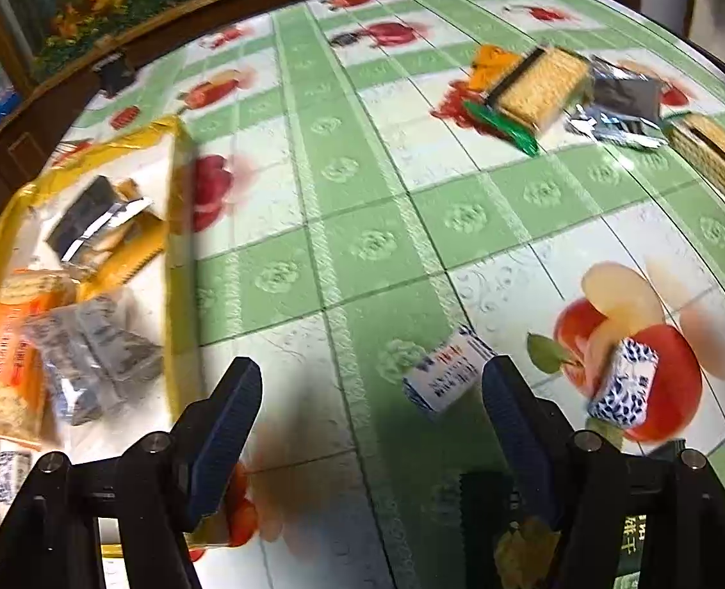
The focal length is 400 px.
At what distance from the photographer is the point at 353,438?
0.15m

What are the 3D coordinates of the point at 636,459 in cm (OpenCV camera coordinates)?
(6.1, 3.9, 6.8)

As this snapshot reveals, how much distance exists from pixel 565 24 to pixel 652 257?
35.0 cm

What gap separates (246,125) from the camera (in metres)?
0.29

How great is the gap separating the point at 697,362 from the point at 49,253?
43.5cm

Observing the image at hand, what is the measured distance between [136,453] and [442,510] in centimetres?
10.6

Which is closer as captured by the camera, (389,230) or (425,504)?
(425,504)

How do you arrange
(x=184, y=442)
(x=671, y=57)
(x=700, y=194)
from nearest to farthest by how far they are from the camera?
1. (x=184, y=442)
2. (x=700, y=194)
3. (x=671, y=57)

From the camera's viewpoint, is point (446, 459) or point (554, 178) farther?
point (554, 178)

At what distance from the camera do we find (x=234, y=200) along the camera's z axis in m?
0.24

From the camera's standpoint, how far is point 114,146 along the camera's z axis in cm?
26.3

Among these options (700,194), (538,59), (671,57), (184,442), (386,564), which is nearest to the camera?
(184,442)

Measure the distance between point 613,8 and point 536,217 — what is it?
45.7 cm

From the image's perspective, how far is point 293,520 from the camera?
5.27 inches

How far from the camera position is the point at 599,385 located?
0.454 ft

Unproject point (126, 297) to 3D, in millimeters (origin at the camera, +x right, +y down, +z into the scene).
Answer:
(-142, 5, 209)

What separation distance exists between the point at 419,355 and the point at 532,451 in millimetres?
88

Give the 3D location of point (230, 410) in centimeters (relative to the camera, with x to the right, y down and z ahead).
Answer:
(-3.3, 2.9, 9.2)

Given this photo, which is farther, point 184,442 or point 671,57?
point 671,57

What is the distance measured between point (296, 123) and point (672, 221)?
270mm

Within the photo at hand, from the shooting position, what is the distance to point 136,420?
165 millimetres

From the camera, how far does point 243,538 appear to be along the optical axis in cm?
13.2

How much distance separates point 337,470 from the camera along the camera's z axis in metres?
0.14
